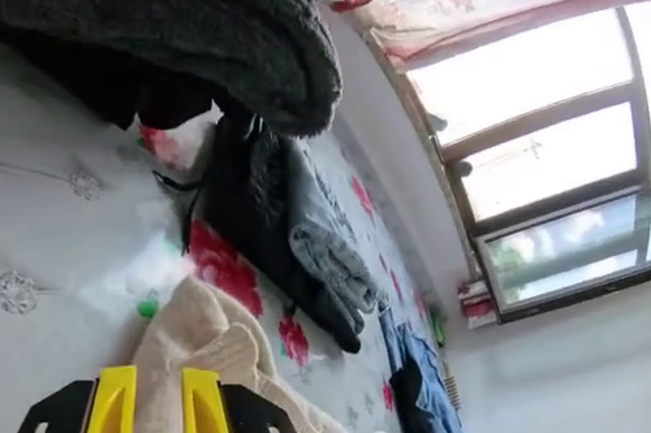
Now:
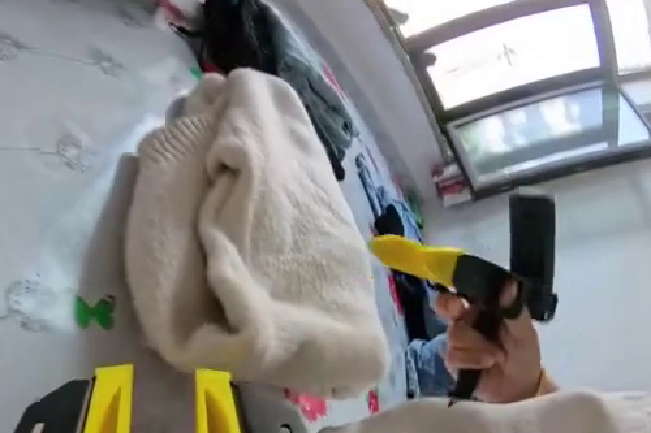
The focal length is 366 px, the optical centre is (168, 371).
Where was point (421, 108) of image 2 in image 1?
[452, 223]
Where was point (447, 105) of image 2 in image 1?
[479, 218]
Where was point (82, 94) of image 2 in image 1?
out of view
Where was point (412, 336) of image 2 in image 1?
out of view
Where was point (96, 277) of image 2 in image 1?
out of view
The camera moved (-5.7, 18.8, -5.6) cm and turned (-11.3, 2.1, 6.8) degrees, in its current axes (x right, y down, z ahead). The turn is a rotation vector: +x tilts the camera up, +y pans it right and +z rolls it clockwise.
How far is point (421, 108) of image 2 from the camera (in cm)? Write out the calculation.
Same point in image 1: (452, 223)
Lens distortion: too large to triangulate
Estimated depth ≈ 119.8 cm
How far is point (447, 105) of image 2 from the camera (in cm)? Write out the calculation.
Same point in image 1: (479, 218)
Lens distortion: too large to triangulate
Estimated depth ≈ 126.5 cm
